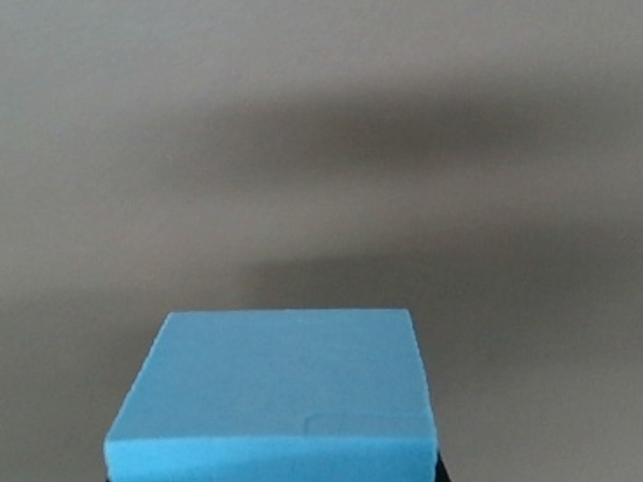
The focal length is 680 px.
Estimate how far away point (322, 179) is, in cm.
23.9
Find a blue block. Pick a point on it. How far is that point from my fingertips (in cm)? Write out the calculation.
Where the fingertips would meet: pixel (284, 473), depth ≈ 16.4 cm
Blue block: pixel (273, 440), depth ≈ 12.3 cm
Ahead = object depth − fingertip depth = 12.3 − 16.4 = -4.1 cm
Right of the fingertips ≈ 0.1 cm
Down from the fingertips ≈ -2.2 cm
Total distance = √(ahead² + right² + down²) = √((-4.1)² + 0.1² + (-2.2)²) = 4.7 cm
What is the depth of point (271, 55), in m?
0.22
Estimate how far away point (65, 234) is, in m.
0.24
